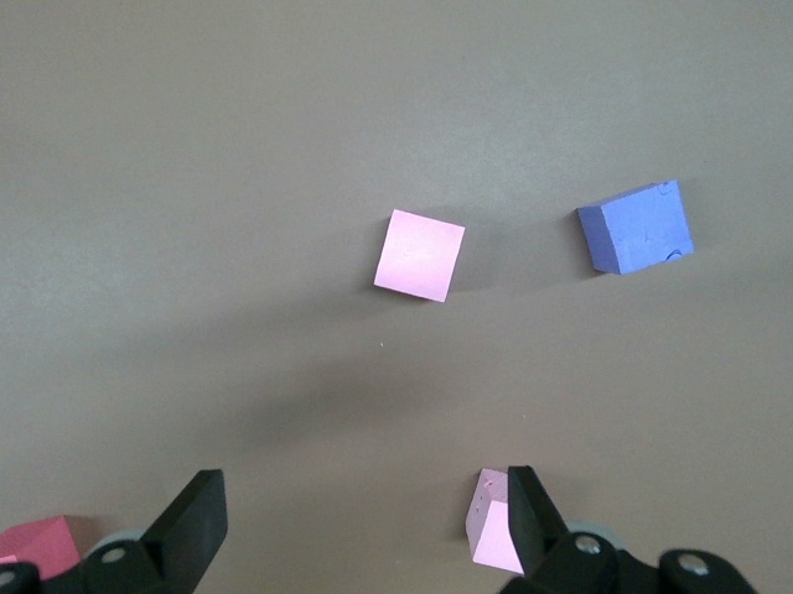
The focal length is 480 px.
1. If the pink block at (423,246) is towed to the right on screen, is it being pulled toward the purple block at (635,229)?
yes
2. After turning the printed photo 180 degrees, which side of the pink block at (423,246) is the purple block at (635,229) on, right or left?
left
